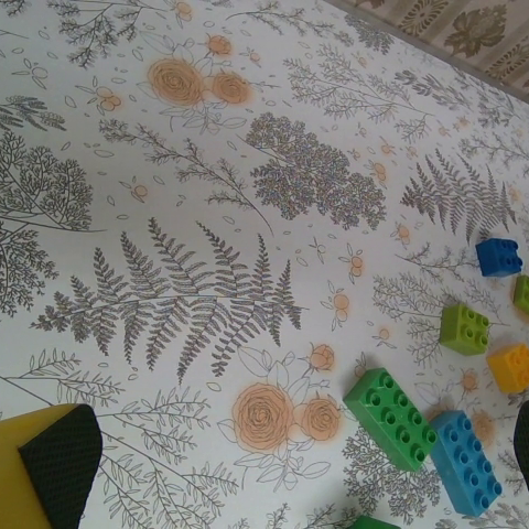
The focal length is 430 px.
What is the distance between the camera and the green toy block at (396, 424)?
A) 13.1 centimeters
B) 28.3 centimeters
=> B
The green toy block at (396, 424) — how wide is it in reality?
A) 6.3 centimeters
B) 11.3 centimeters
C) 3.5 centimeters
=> C
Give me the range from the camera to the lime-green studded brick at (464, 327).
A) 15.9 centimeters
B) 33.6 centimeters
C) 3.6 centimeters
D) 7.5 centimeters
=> B
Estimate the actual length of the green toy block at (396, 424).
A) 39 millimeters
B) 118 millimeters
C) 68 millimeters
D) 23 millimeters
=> C
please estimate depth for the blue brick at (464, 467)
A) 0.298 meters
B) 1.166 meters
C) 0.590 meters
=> A
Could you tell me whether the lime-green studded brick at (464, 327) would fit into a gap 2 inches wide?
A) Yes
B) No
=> A
